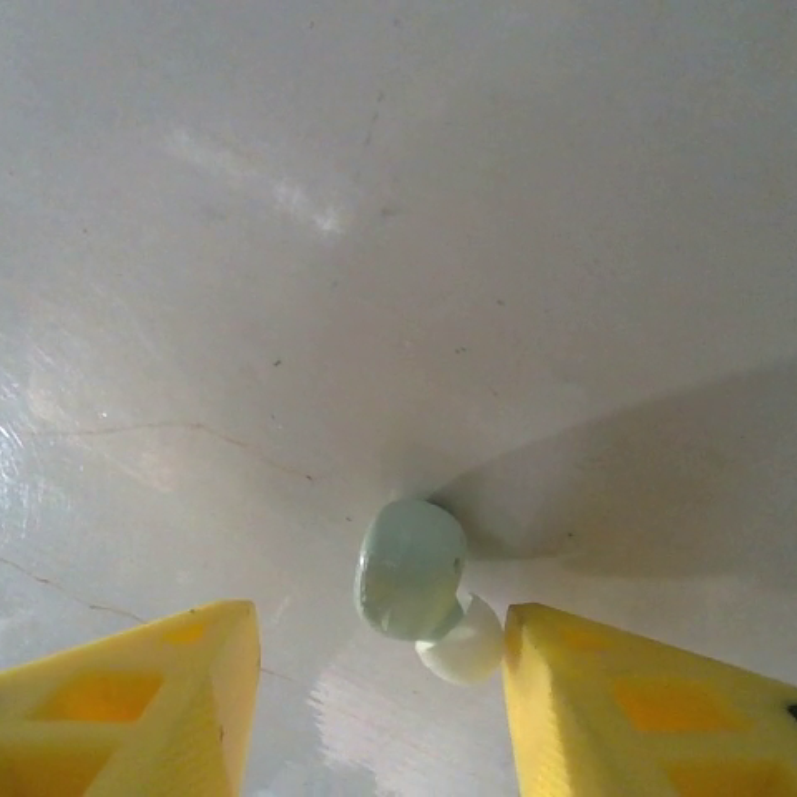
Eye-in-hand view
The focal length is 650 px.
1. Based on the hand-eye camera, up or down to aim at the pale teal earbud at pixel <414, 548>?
Up, in the camera frame.
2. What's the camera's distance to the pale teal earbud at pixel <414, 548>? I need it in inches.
Depth: 3.3 in.
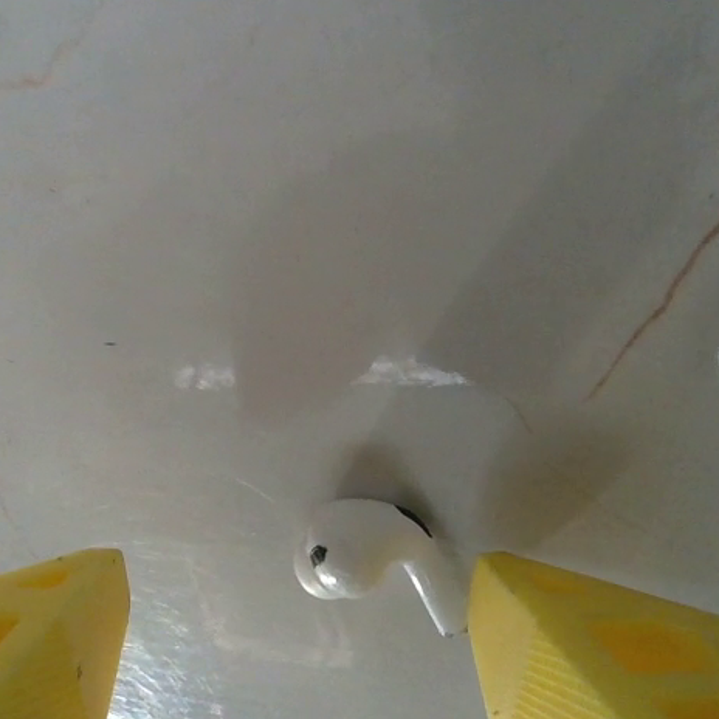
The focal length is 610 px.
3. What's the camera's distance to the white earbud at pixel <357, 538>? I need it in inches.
Depth: 3.8 in.
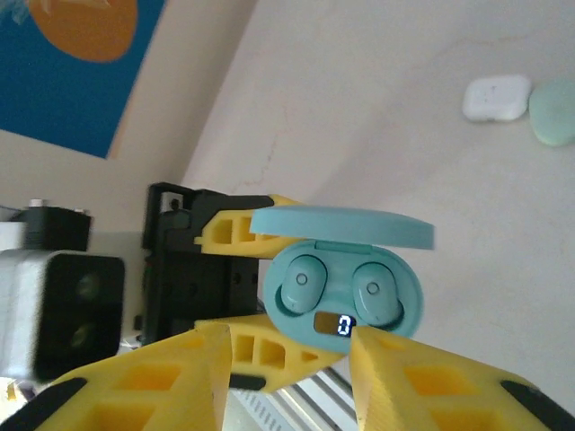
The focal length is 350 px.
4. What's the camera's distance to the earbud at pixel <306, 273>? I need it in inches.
Depth: 5.0 in.
